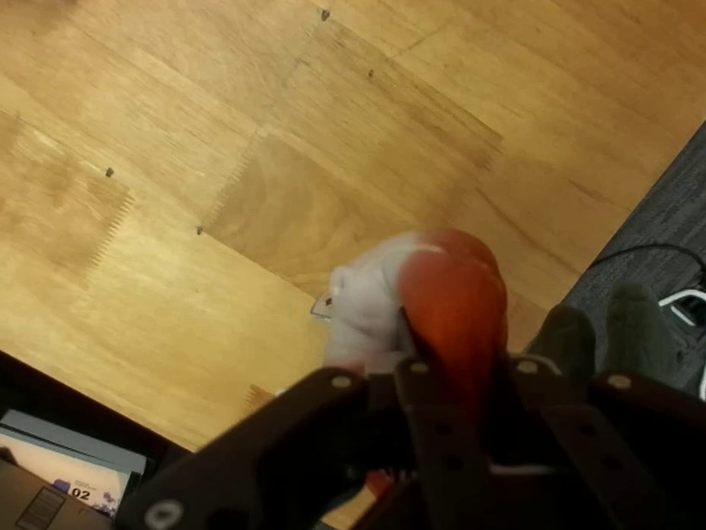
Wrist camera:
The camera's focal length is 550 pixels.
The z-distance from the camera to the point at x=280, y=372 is 38 centimetres.
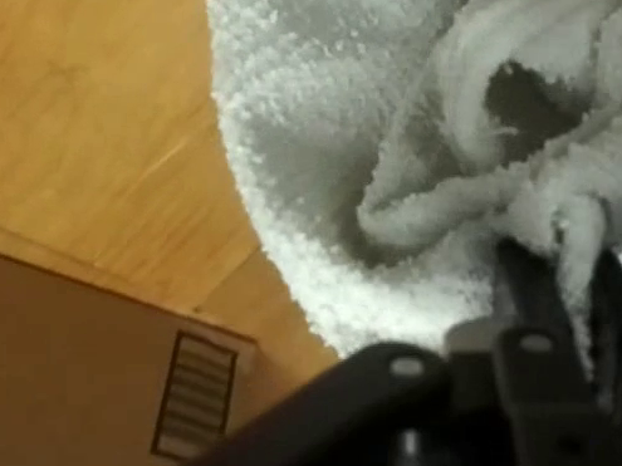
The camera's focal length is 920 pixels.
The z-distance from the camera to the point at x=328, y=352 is 55 centimetres.
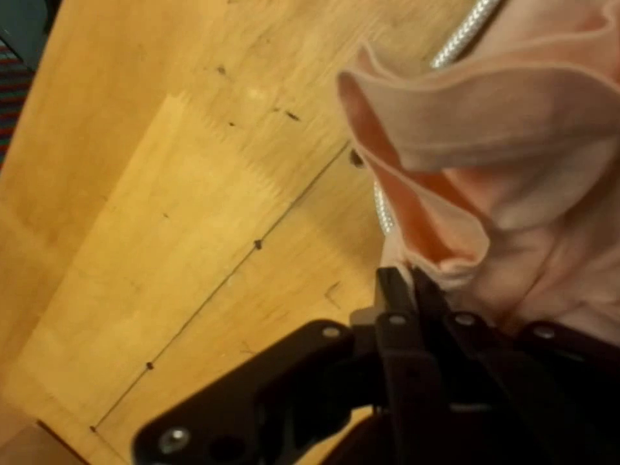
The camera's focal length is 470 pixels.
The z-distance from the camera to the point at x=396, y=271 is 16 centimetres.
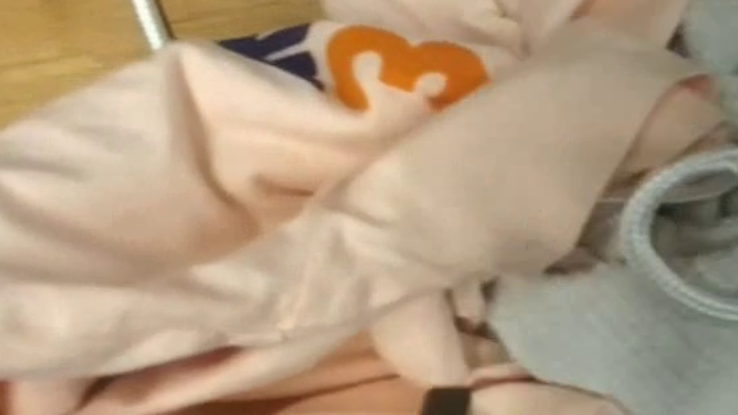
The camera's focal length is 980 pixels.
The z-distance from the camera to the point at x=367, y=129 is 22 centimetres.
